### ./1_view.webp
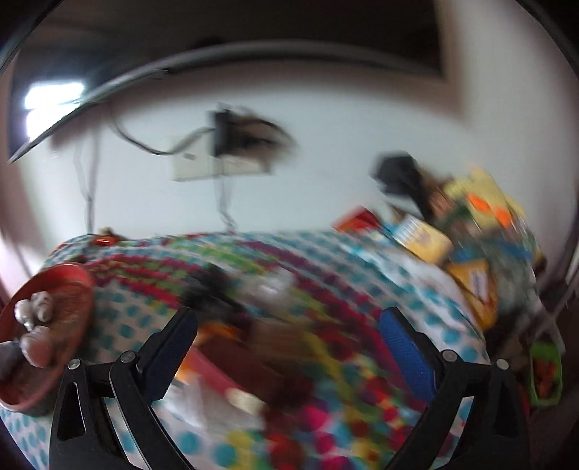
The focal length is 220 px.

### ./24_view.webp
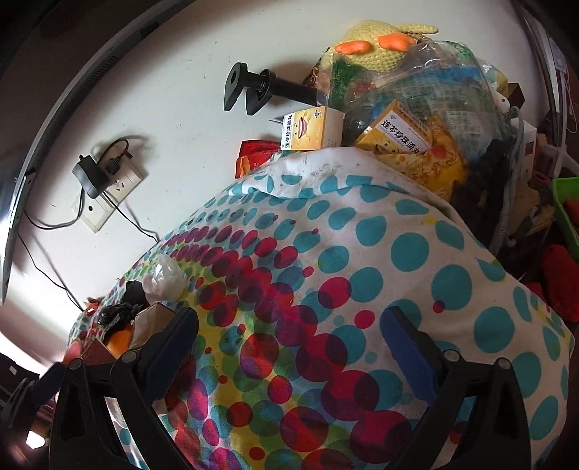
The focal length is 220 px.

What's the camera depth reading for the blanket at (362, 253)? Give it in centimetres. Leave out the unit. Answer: 14.5
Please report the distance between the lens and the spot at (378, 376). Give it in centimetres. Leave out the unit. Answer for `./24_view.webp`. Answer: 9.3
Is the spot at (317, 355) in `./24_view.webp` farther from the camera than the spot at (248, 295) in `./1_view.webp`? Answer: No.
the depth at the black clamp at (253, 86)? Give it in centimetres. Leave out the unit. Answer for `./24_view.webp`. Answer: 23.9
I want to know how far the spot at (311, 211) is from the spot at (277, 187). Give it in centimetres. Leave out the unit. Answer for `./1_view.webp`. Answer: 8.0
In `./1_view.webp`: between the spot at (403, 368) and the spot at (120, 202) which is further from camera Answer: spot at (120, 202)
